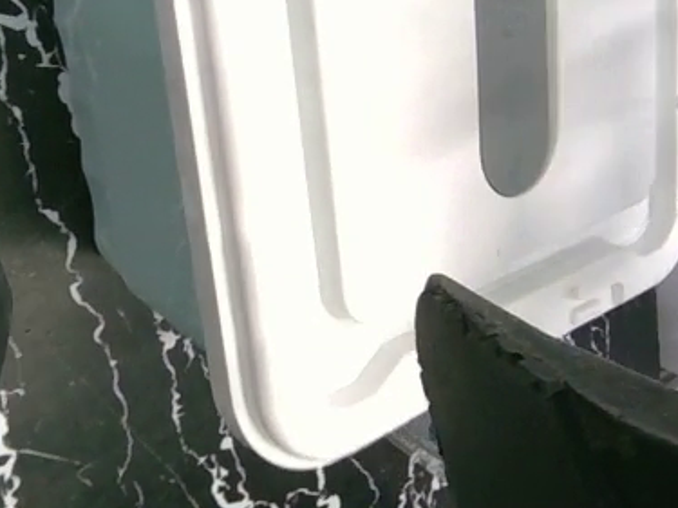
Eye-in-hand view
> Looking at this photo, is the surface at x=158, y=2 farther from the camera than the surface at x=653, y=451? True or false?
true
> Verify: the surface at x=440, y=418 has smaller depth from the camera than the surface at x=395, y=35. True or false?
true
> between the surface at x=610, y=120 and the surface at x=46, y=505 which is further from camera
The surface at x=46, y=505 is more distant.
> How far does the surface at x=250, y=221 lie from the point of view of this shot?
Roughly 18.7 cm from the viewpoint.
> So how far is the surface at x=158, y=2 from the surface at x=250, y=221?
~5.6 cm
